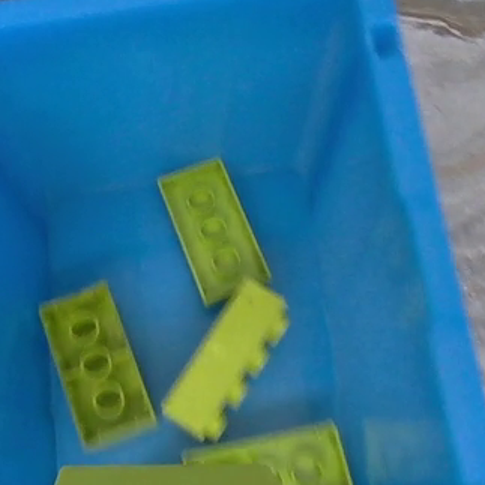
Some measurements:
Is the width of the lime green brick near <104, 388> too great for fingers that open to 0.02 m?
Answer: Yes.
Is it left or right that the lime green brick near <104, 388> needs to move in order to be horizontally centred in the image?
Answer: Right.
